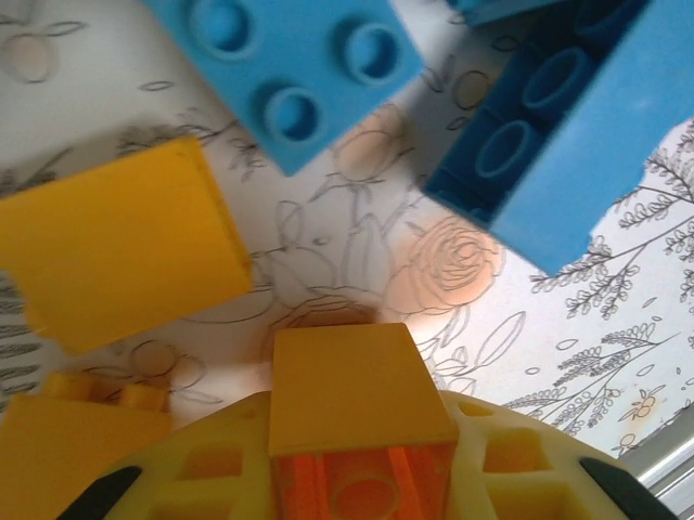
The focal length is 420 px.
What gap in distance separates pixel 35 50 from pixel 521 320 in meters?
0.129

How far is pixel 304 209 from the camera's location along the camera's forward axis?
0.097 m

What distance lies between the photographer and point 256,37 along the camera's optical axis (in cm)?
6.1

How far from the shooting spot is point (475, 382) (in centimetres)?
12.7

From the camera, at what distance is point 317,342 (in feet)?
0.314

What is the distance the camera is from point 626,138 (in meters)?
0.072

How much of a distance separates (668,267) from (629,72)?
85 millimetres

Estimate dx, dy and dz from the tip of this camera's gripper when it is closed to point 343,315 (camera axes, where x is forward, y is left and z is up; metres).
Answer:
(0.015, 0.004, 0.020)

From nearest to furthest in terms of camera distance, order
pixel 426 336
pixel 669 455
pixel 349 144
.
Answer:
pixel 349 144
pixel 426 336
pixel 669 455

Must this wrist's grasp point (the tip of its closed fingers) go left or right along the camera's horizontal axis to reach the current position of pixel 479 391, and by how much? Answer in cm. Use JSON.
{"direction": "right", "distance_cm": 3.8}

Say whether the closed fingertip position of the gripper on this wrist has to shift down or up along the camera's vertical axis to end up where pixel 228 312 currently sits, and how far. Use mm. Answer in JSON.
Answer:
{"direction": "up", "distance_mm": 22}

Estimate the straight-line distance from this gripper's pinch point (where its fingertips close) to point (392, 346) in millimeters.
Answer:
17

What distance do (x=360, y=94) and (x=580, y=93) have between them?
1.45 inches

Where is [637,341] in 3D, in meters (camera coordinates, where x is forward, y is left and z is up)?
(0.135, -0.093, -0.026)

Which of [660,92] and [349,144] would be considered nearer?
[660,92]

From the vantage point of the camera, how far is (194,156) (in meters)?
0.075

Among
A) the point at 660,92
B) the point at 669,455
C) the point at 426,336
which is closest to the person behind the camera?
the point at 660,92

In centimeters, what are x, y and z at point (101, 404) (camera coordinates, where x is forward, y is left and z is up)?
(8.9, 5.3, -3.1)

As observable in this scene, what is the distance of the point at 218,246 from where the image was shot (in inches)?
3.14

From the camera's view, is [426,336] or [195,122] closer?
[195,122]

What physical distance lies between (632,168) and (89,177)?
95mm

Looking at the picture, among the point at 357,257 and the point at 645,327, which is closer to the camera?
the point at 357,257

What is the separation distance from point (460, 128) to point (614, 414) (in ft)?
0.387

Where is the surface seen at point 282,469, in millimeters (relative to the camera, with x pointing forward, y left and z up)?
(65, 11, -32)

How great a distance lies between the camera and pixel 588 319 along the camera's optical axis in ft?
0.418

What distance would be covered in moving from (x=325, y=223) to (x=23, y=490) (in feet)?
0.261

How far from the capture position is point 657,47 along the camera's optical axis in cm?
6.7
